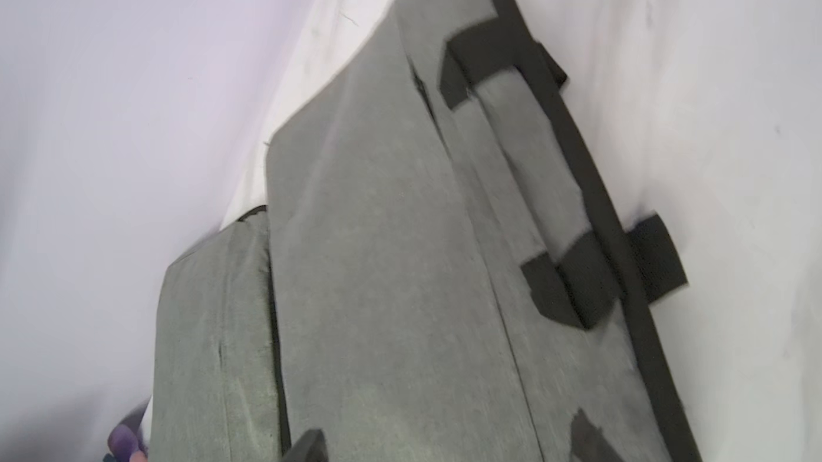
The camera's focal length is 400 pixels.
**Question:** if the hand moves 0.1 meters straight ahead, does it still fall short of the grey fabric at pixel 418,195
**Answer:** yes

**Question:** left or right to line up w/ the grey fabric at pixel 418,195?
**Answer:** left

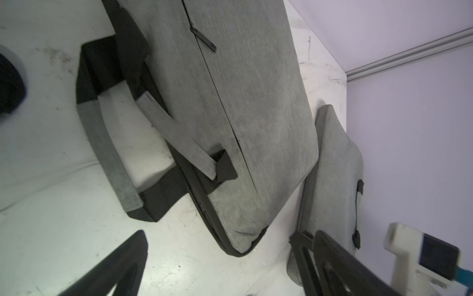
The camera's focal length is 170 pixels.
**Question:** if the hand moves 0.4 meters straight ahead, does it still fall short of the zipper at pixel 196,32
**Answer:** no

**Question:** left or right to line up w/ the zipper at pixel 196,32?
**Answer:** left

